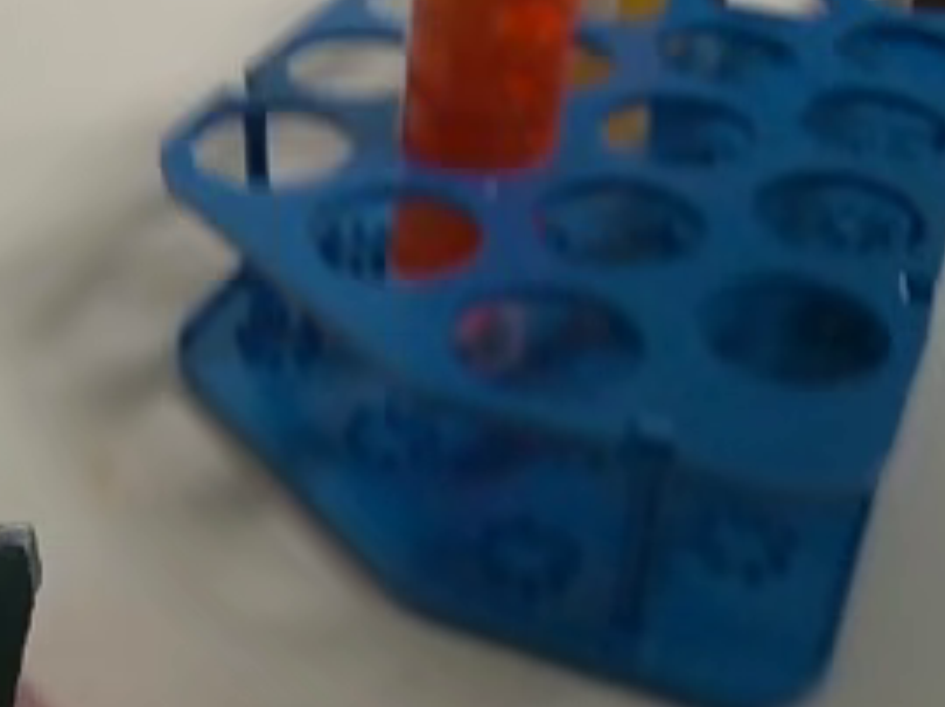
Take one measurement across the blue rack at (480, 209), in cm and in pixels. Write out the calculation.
Actual size: about 13.0 cm
Edges: (172, 129), (927, 327)
Apparent size = sqrt((927 - 172)^2 + (327 - 129)^2) = 781 px
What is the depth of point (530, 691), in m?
0.21
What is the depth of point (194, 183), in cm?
23.4
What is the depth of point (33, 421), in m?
0.25
